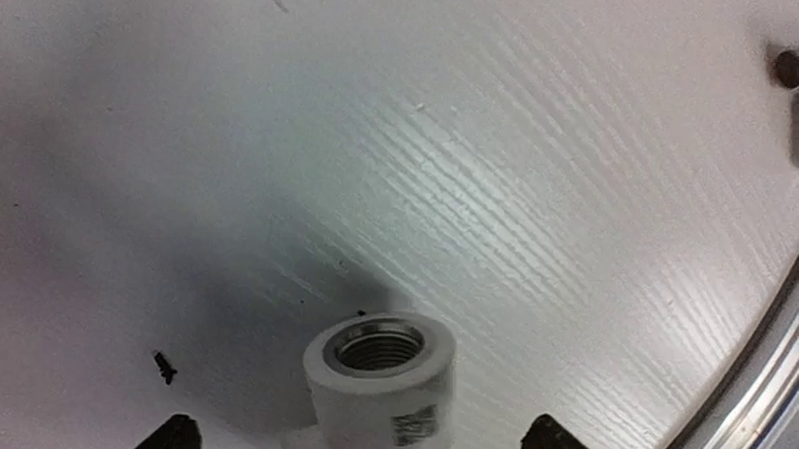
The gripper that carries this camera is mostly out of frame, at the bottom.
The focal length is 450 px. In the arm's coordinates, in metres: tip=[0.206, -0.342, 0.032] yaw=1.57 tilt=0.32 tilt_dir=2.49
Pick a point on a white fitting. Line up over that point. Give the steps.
White fitting: at (375, 390)
Where the gripper would land: (367, 439)
Error right in the image ≈ 0.001 m
Error up in the image ≈ 0.016 m
Image right, in the arm's axes = (cos(yaw), sin(yaw)) = (cos(1.57), sin(1.57)) = (0.001, 1.000)
Image up, in the arm's axes = (-sin(yaw), cos(yaw)) = (-1.000, 0.001)
Move = error right × image right + error up × image up = 0.001 × (0.001, 1.000) + 0.016 × (-1.000, 0.001) = (-0.016, 0.001) m
Target = tip + move = (0.206, -0.342) + (-0.016, 0.001) = (0.190, -0.341) m
Length of the move = √((-0.016)² + 0.001²) = 0.016 m
Lined up already (within 0.02 m)? 0.016 < 0.02, so yes
